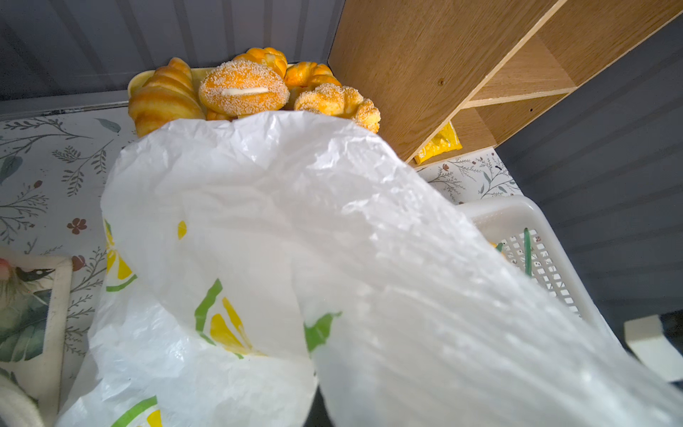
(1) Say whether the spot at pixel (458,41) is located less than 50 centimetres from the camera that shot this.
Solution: yes
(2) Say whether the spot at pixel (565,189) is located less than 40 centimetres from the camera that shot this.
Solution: no
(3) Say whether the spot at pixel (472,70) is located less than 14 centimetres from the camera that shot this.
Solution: no
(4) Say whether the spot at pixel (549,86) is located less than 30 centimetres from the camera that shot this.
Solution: no
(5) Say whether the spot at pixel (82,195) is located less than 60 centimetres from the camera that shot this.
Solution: yes
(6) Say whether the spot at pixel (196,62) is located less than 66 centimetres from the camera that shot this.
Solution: yes
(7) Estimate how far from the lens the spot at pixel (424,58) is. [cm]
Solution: The depth is 29.2 centimetres.
